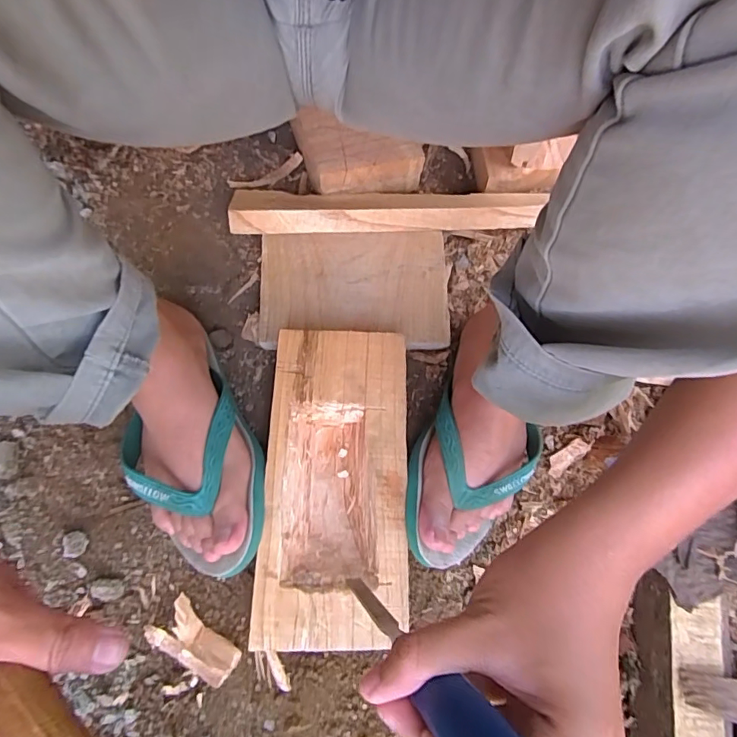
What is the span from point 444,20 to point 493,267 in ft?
1.148

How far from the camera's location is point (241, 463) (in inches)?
15.32

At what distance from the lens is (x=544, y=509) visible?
1.504 feet

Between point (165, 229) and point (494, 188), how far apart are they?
374 mm

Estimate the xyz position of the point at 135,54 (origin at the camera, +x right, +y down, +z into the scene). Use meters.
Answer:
(-0.108, -0.146, 0.225)

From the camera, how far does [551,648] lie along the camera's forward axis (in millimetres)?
200

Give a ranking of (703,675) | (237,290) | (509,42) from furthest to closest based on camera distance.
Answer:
(237,290), (703,675), (509,42)

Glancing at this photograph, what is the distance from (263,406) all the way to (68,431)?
6.86 inches

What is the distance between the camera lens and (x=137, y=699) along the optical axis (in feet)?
1.263

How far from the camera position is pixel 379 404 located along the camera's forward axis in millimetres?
433

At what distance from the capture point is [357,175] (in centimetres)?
52.3

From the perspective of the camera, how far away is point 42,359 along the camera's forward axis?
289mm

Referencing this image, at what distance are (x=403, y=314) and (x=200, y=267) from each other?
22.8 cm

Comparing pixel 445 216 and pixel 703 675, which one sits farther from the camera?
pixel 445 216

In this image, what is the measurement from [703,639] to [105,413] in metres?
0.460

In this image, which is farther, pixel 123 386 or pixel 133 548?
pixel 133 548

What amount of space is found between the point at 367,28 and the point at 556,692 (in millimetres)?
347

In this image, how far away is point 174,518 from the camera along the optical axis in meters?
0.394

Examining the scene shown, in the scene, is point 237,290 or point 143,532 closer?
point 143,532

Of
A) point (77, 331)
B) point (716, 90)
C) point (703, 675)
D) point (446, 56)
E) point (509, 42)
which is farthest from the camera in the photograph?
point (703, 675)

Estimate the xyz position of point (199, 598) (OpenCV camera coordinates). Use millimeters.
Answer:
(-144, 195, 412)

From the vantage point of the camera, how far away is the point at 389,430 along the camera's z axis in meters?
0.426

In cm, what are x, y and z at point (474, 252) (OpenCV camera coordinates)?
(12.1, -13.3, 55.5)
